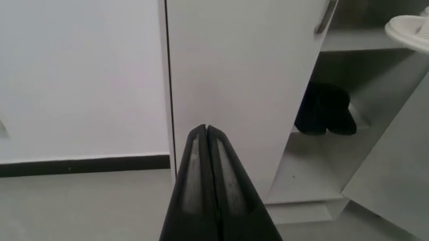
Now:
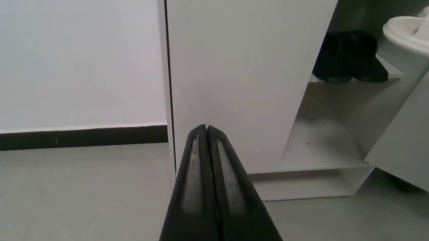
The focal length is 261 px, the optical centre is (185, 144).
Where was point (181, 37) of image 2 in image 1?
[182, 115]
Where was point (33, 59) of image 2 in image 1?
[53, 103]
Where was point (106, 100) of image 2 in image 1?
[115, 134]
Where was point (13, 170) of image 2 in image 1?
[32, 195]
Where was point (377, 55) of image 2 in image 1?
[349, 107]
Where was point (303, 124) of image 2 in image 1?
[290, 157]
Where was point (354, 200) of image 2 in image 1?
[334, 225]
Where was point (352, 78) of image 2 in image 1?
[327, 131]
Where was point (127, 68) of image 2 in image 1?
[134, 109]
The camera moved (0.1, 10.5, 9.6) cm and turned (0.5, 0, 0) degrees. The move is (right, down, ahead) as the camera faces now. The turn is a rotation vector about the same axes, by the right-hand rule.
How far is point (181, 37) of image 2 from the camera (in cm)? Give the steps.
In image 1: (182, 115)
Lens distortion: small
Without the rotation = (182, 115) rotated by (-0.5, 0, 0) degrees = (182, 117)
Shift in y = 117 - 37 = 80 px
Pixels from centre = 117 - 144 = -27 px
Depth = (focal length * move down - pixels from centre * move ahead) / shift = (261 * 10.5 - (-27) * 9.6) / 80 = (2740.5 - (-259.2)) / 80 = 2999.7 / 80 = 37.5 cm
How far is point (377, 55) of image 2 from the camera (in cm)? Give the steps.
In image 1: (349, 107)
Lens distortion: small
Without the rotation = (349, 107) rotated by (-0.5, 0, 0) degrees = (349, 109)
Shift in y = 109 - 55 = 54 px
Pixels from centre = 109 - 144 = -35 px
Depth = (focal length * move down - pixels from centre * move ahead) / shift = (261 * 10.5 - (-35) * 9.6) / 54 = (2740.5 - (-336)) / 54 = 3076.5 / 54 = 57.0 cm
